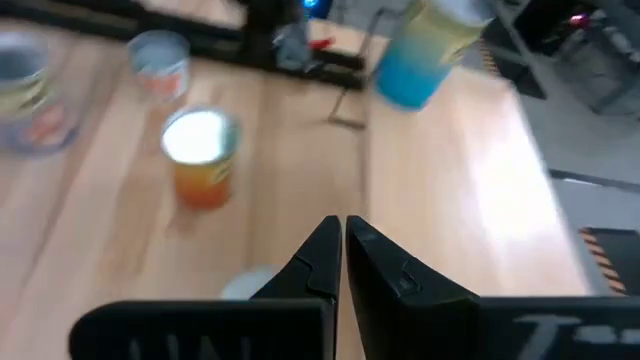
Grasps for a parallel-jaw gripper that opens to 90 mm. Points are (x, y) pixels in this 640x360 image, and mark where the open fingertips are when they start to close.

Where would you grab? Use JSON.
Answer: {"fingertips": [[154, 151], [246, 153]]}

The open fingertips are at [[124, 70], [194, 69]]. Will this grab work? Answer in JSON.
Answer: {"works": true}

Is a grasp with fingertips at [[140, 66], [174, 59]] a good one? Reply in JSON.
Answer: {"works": false, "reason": "too_narrow"}

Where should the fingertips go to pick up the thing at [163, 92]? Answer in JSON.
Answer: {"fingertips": [[124, 67], [194, 68]]}

